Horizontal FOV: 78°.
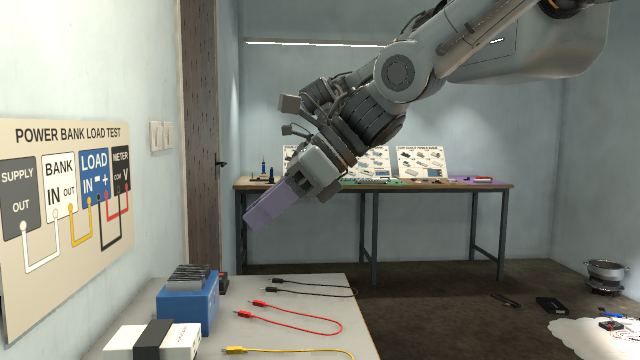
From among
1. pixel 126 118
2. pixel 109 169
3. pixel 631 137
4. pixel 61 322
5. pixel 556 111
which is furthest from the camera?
pixel 556 111

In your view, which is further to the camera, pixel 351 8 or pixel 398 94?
pixel 351 8

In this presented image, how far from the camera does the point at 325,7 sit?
332.1 centimetres

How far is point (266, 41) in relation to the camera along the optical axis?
2.972 m

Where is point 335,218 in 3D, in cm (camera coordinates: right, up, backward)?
(13.9, -34.6, -356.8)

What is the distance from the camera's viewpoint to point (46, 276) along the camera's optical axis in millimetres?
617

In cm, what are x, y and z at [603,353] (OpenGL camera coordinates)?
(156.5, -95.8, -219.4)

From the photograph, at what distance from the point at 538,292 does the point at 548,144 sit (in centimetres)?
141.8

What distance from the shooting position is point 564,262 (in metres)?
3.604

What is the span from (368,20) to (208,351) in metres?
3.167

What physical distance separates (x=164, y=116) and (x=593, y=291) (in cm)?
324.9

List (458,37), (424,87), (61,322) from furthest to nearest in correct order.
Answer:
1. (61,322)
2. (424,87)
3. (458,37)

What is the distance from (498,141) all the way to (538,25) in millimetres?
3127

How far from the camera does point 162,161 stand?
1.230 m

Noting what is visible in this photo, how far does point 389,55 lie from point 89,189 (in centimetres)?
61.7

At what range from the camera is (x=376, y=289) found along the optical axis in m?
3.036

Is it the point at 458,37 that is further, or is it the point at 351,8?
the point at 351,8

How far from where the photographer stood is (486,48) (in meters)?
0.838

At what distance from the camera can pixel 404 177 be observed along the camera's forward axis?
3356 mm

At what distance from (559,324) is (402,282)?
108.7 centimetres

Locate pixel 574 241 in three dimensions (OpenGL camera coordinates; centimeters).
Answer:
(222.8, -53.8, -347.9)

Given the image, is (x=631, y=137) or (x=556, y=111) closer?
(x=631, y=137)

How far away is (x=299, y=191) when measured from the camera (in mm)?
510
